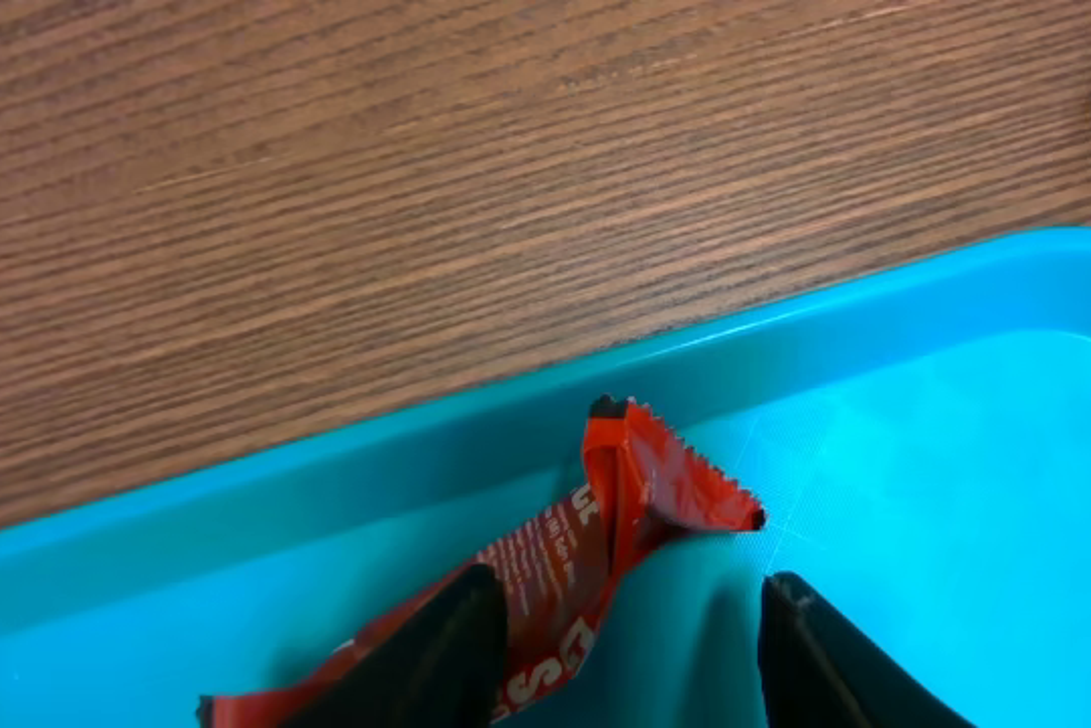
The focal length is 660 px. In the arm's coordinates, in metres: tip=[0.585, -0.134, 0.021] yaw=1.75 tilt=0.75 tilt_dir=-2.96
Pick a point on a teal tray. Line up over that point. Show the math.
Teal tray: pixel (988, 415)
Where the gripper would land: (629, 591)
Error right in the picture ≈ 0.068 m
Error up in the picture ≈ 0.032 m
Picture right, in the arm's axes = (cos(yaw), sin(yaw)) = (cos(1.75), sin(1.75)) = (-0.178, 0.984)
Picture up, in the arm's axes = (-sin(yaw), cos(yaw)) = (-0.984, -0.178)
Move = error right × picture right + error up × picture up = 0.068 × (-0.178, 0.984) + 0.032 × (-0.984, -0.178) = (-0.044, 0.061) m
New position = tip + move = (0.585, -0.134) + (-0.044, 0.061) = (0.541, -0.073) m
Length of the move = √((-0.044)² + 0.061²) = 0.075 m
Lined up to begin with (within 0.02 m)? 0.075 ≥ 0.02, so no
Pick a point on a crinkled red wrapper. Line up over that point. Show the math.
Crinkled red wrapper: pixel (657, 496)
Where the gripper would land: (629, 591)
Error right in the picture ≈ 0.003 m
Error up in the picture ≈ 0.014 m
Picture right, in the arm's axes = (cos(yaw), sin(yaw)) = (cos(1.75), sin(1.75)) = (-0.178, 0.984)
Picture up, in the arm's axes = (-sin(yaw), cos(yaw)) = (-0.984, -0.178)
Move = error right × picture right + error up × picture up = 0.003 × (-0.178, 0.984) + 0.014 × (-0.984, -0.178) = (-0.014, 0.000) m
New position = tip + move = (0.585, -0.134) + (-0.014, 0.000) = (0.571, -0.134) m
Length of the move = √((-0.014)² + 0.000²) = 0.014 m
Lined up to begin with (within 0.02 m)? 0.014 < 0.02, so yes
